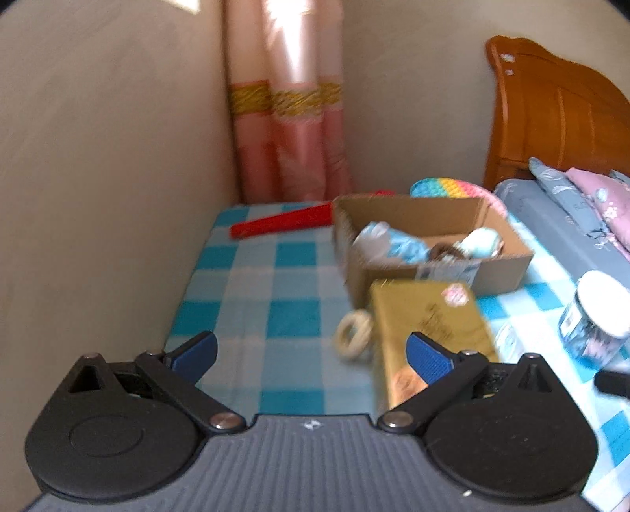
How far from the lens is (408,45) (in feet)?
2.731

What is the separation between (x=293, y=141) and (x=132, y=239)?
1.213 ft

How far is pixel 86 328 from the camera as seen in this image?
158 mm

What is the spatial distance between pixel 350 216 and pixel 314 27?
1.124 feet

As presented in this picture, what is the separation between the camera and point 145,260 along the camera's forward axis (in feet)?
0.825

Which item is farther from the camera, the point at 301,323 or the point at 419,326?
the point at 301,323

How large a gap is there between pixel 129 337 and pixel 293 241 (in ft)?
0.858

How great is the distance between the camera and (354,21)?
0.784 meters

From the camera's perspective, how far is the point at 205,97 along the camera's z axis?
1.300 ft

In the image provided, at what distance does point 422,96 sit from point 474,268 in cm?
98.7

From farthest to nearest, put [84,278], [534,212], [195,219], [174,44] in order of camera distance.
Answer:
1. [534,212]
2. [195,219]
3. [174,44]
4. [84,278]

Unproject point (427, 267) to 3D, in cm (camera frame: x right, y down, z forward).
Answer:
(11.1, 0.2, 26.6)

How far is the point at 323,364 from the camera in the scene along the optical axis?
25.7 centimetres

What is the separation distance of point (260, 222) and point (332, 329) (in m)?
0.222

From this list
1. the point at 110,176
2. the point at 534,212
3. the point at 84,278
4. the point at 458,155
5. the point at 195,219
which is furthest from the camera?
the point at 458,155

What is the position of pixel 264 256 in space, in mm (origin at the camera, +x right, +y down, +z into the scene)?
(-62, -11, 392)

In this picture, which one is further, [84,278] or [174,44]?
[174,44]

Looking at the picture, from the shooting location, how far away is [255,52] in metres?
0.454

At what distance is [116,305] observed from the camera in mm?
199

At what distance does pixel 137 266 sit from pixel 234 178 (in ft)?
1.326

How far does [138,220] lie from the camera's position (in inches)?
9.37

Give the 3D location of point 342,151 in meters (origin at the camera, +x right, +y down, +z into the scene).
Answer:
(0.073, -0.263, 0.644)

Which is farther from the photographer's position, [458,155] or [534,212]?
[458,155]
